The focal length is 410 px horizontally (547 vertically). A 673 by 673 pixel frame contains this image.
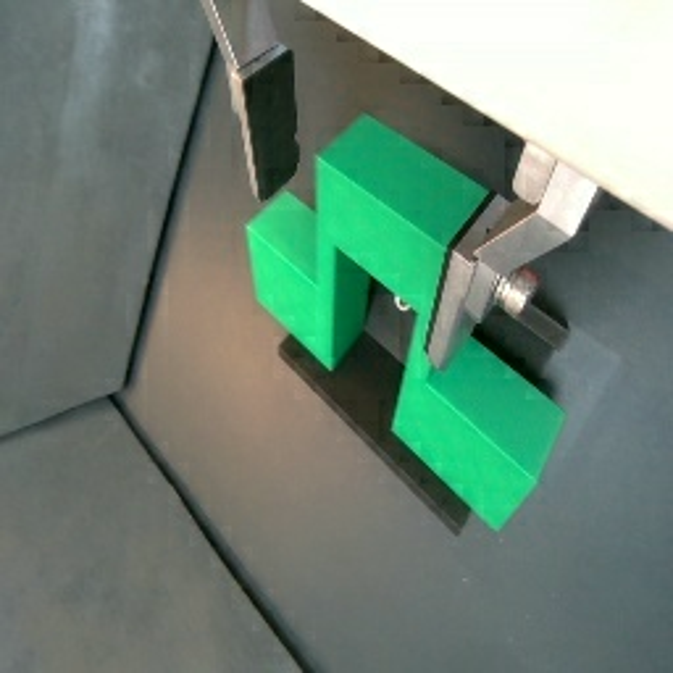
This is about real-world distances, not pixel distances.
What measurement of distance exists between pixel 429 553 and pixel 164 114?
0.284 meters

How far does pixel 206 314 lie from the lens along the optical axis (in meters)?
0.312

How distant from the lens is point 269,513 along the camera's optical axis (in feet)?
0.963

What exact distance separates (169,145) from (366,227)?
0.214 m

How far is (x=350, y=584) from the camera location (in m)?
0.263

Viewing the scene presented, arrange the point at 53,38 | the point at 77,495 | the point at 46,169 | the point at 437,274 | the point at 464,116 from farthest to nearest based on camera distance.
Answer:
the point at 77,495 > the point at 46,169 > the point at 53,38 > the point at 464,116 > the point at 437,274

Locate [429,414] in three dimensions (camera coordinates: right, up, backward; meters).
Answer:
(0.044, -0.026, -0.180)

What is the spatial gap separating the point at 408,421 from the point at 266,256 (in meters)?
0.096

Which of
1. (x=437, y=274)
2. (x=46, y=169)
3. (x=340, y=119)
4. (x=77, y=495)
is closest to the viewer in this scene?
(x=437, y=274)

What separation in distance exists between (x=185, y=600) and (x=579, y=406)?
275 mm

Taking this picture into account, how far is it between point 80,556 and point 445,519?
282 millimetres

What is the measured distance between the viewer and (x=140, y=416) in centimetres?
35.9

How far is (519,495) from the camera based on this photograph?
0.163 metres

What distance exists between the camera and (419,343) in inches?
6.39

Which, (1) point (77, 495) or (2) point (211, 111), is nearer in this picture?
(2) point (211, 111)

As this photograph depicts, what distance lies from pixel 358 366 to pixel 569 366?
10.4 cm

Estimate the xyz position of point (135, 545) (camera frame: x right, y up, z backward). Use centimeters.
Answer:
(-15.0, -12.2, -31.6)

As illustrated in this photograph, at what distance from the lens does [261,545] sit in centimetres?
29.8

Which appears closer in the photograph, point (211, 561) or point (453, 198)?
point (453, 198)

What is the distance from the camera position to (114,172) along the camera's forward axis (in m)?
0.301

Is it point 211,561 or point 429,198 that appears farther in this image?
point 211,561

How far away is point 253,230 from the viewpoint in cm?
21.2

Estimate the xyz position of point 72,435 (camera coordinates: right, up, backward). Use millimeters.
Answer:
(-226, -66, -358)
